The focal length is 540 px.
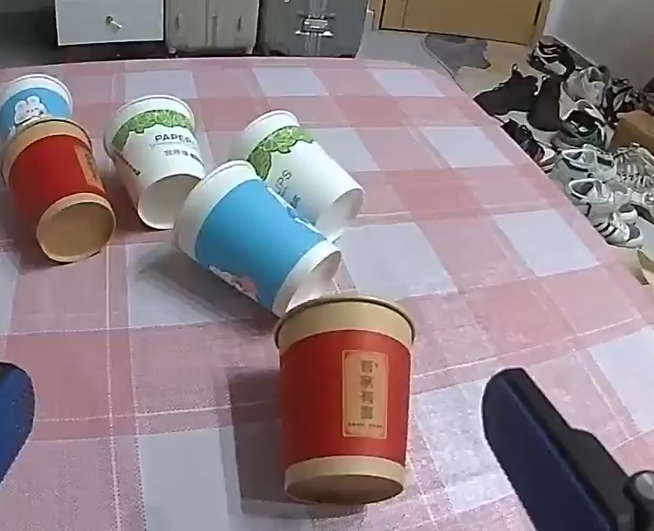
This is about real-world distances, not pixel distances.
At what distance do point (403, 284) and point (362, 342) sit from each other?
0.441 feet

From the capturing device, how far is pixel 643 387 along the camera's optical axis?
0.34m

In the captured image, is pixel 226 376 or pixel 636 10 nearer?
pixel 226 376

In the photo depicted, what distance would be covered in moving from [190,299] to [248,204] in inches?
2.90

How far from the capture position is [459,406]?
12.17 inches

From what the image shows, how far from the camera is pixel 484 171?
0.52 meters

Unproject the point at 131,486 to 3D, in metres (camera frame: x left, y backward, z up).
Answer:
(0.093, -0.239, -0.112)

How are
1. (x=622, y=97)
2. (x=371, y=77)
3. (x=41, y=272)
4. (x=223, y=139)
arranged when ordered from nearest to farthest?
(x=41, y=272) → (x=223, y=139) → (x=371, y=77) → (x=622, y=97)

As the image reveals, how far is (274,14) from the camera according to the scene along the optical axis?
156.5 centimetres

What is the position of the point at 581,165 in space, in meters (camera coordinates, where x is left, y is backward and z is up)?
(-0.659, -1.261, 0.239)

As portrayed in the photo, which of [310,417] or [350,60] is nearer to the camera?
[310,417]

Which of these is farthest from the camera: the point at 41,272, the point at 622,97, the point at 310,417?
the point at 622,97

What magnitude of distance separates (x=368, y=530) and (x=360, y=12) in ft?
5.52

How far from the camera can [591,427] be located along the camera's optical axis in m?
0.31

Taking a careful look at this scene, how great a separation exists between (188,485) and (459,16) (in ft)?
8.25

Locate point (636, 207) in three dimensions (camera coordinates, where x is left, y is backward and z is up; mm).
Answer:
(-916, -1395, 146)

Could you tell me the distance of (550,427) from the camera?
95 mm

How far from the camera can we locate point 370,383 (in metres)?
0.24

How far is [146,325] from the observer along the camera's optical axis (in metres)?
0.32

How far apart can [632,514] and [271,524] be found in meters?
0.20

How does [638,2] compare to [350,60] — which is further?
[638,2]

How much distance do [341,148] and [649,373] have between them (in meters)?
0.34

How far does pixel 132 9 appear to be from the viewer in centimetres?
144.7
